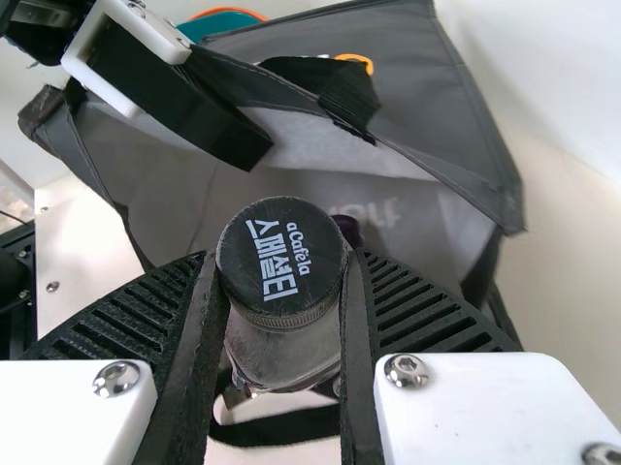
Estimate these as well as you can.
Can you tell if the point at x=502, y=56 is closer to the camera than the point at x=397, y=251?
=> No.
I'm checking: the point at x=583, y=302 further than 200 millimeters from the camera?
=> Yes.
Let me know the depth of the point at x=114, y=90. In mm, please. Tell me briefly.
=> The distance from the camera to the point at x=114, y=90 is 163 millimeters.
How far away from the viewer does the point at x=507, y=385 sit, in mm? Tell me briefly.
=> Along the camera's viewing axis, the point at x=507, y=385 is 61 millimeters out.
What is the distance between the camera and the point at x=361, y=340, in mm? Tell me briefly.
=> In this image, the depth of the point at x=361, y=340 is roughly 79 millimeters.
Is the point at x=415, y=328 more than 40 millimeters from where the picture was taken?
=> Yes.
